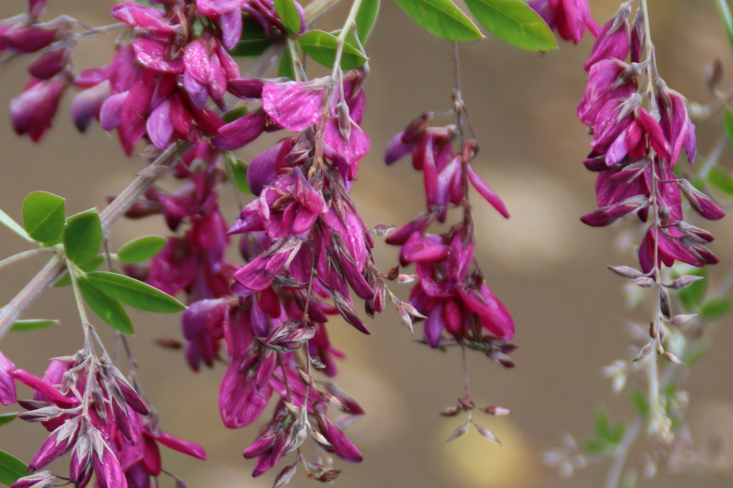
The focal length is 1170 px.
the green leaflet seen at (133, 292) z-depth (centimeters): 27
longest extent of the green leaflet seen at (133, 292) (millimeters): 25
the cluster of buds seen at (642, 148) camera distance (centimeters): 25
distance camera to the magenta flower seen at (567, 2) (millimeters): 277
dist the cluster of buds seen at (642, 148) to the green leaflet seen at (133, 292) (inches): 5
